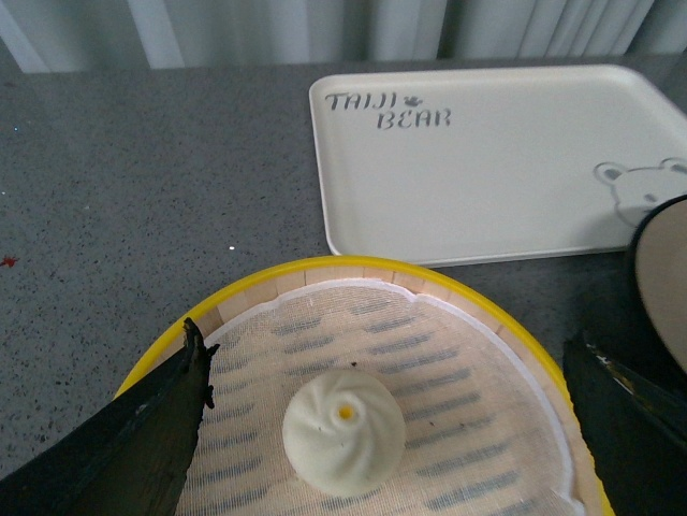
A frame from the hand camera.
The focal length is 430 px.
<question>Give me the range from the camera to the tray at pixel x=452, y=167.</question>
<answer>Estimated at 39.5 centimetres.</answer>
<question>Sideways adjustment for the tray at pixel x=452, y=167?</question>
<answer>9.3 centimetres to the right, more or less.</answer>
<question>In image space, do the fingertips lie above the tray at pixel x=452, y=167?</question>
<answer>No.</answer>
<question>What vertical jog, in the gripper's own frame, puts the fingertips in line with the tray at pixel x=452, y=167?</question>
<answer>Move 5.1 centimetres down.</answer>
